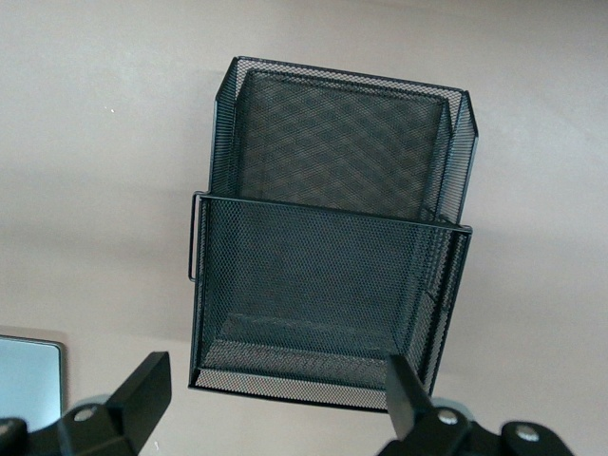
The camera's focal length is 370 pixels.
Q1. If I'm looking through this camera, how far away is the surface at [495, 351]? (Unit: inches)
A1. Close to 20.4 in.

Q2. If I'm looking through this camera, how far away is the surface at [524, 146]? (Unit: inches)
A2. Close to 18.0 in.

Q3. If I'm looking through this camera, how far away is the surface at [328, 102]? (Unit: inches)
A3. Close to 17.6 in.

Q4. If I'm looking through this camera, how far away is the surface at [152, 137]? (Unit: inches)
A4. Close to 18.2 in.

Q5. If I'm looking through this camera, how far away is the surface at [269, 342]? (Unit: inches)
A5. Close to 19.4 in.

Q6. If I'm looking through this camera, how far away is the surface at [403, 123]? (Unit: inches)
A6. Close to 17.7 in.

